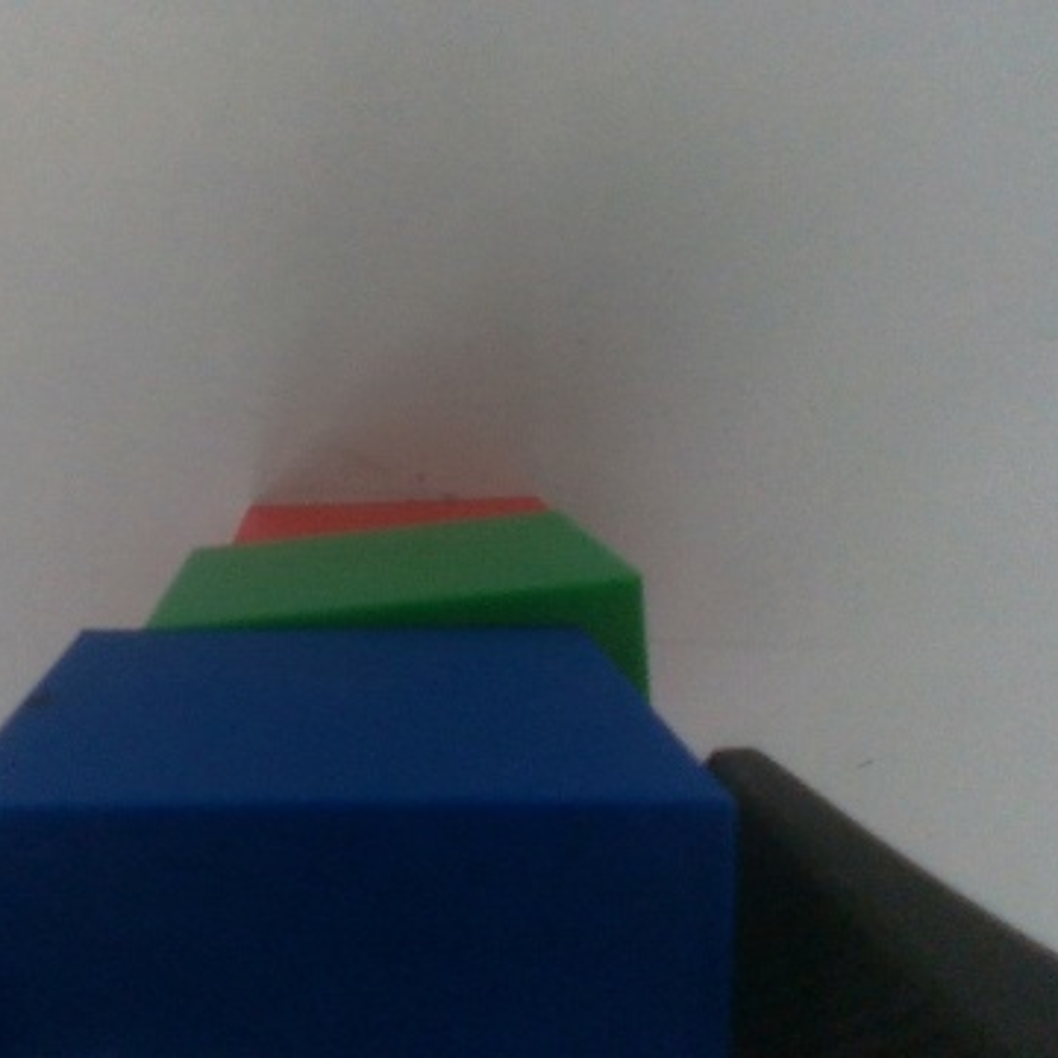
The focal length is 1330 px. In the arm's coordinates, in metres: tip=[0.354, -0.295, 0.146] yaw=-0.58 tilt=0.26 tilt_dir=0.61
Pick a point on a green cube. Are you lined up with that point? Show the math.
Green cube: pixel (498, 571)
Going straight down, the gripper lands at: (389, 875)
Gap right in the image ≈ 0.018 m
Gap up in the image ≈ 0.022 m
Image right, in the arm's axes = (cos(yaw), sin(yaw)) = (cos(-0.58), sin(-0.58)) = (0.836, -0.548)
Image up, in the arm's axes = (-sin(yaw), cos(yaw)) = (0.548, 0.836)
Move = gap right × image right + gap up × image up = 0.018 × (0.836, -0.548) + 0.022 × (0.548, 0.836) = (0.027, 0.009) m
Target = tip + move = (0.354, -0.295) + (0.027, 0.009) = (0.381, -0.286) m
Distance to move = √(0.027² + 0.009²) = 0.028 m
Lined up (within 0.02 m)? 0.028 ≥ 0.02, so no
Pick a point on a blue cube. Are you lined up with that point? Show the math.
Blue cube: pixel (315, 841)
Going straight down, the gripper lands at: (389, 875)
Gap right in the image ≈ -0.008 m
Gap up in the image ≈ 0.014 m
Image right, in the arm's axes = (cos(yaw), sin(yaw)) = (cos(-0.58), sin(-0.58)) = (0.836, -0.548)
Image up, in the arm's axes = (-sin(yaw), cos(yaw)) = (0.548, 0.836)
Move = gap right × image right + gap up × image up = -0.008 × (0.836, -0.548) + 0.014 × (0.548, 0.836) = (0.001, 0.016) m
Target = tip + move = (0.354, -0.295) + (0.001, 0.016) = (0.355, -0.279) m
Distance to move = √(0.001² + 0.016²) = 0.016 m
Lined up (within 0.02 m)? 0.016 < 0.02, so yes
